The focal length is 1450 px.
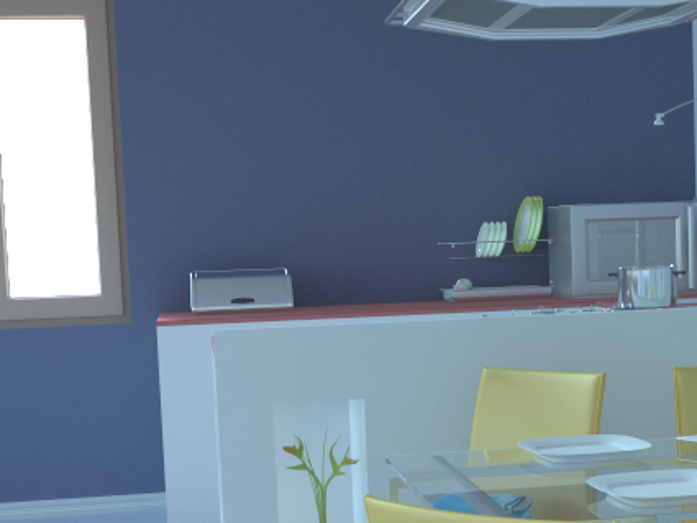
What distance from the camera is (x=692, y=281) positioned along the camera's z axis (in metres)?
5.41

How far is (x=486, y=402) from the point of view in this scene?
3238mm

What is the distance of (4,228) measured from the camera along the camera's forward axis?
5.58m

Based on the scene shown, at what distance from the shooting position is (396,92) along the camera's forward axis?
568 cm

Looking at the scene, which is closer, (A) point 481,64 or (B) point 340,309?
(B) point 340,309

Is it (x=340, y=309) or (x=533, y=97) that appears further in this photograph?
(x=533, y=97)

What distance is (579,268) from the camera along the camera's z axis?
17.6 ft

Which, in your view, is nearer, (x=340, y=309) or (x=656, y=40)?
(x=340, y=309)

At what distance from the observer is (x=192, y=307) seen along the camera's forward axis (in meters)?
5.28

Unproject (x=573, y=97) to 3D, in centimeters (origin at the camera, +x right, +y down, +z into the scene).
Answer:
(89, -65, 575)

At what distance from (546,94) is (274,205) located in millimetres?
1155

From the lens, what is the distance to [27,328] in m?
5.55

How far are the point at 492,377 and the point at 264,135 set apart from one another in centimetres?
257

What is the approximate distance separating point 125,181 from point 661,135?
2104 mm

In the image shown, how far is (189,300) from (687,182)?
2.03 metres

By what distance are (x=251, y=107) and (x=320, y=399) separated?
2.37 metres

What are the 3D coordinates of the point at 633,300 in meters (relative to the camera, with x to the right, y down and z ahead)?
(0.73, 0.10, 3.70)

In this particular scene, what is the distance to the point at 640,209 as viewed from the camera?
5396 millimetres

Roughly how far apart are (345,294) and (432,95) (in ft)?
2.75

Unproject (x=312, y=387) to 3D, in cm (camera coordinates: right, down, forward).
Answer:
(-8, 30, 344)

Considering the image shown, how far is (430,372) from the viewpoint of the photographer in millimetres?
3472
